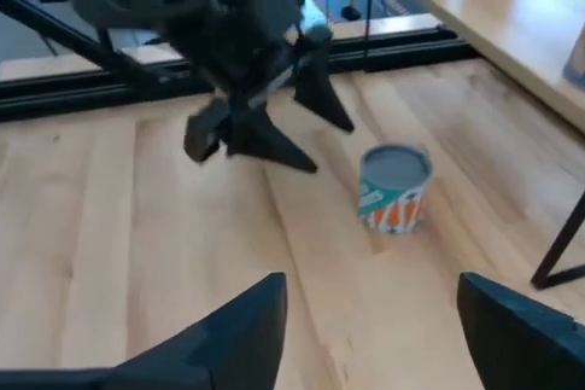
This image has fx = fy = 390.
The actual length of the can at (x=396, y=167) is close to 84 millimeters.
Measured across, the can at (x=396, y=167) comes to 56 millimeters.
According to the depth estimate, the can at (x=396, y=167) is 356 millimeters from the camera.
